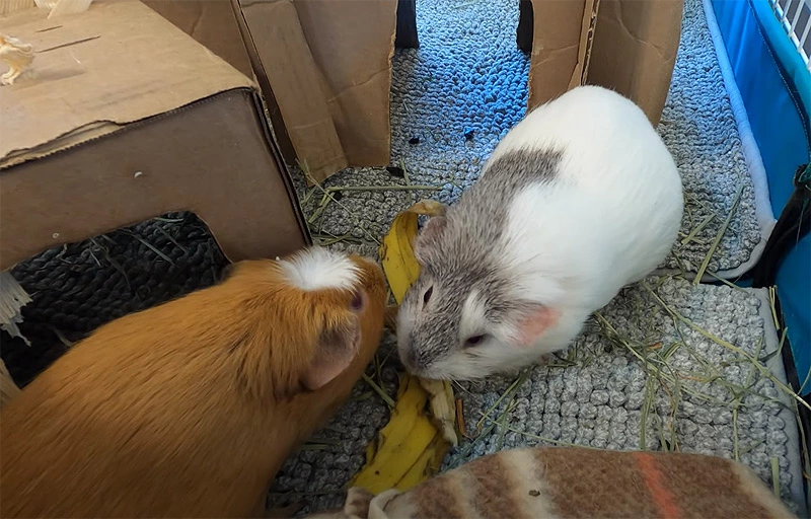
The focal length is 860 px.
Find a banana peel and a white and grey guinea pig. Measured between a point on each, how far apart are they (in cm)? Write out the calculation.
Banana peel: pixel (409, 417), depth ≈ 47.8 cm
White and grey guinea pig: pixel (541, 238), depth ≈ 45.3 cm
Difference in the image plane ≈ 12.0 cm
Depth difference = 47.8 − 45.3 = 2.5 cm
Total distance = √(difference in the image plane² + depth difference²) = √(12.0² + 2.5²) = 12.3 cm
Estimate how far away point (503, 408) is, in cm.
48.8
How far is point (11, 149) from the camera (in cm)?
36.6
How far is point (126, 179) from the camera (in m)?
0.393
